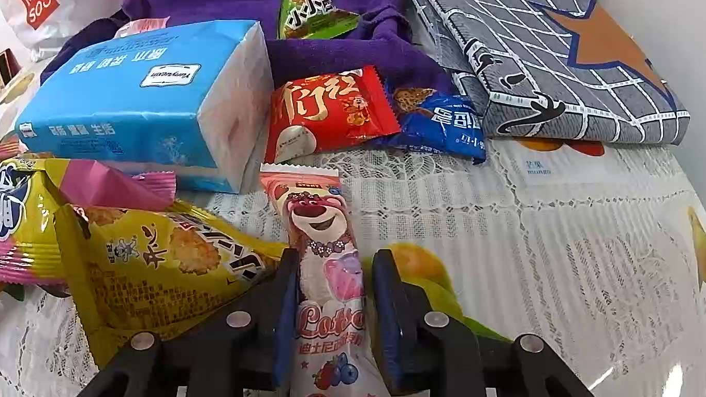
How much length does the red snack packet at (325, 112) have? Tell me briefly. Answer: I'd guess 2.5 inches.
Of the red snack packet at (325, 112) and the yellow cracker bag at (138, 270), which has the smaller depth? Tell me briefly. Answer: That's the yellow cracker bag.
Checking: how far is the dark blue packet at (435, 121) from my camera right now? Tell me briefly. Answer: It's 6.2 inches away.
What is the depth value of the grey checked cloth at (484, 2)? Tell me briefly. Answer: That's 10.3 inches.
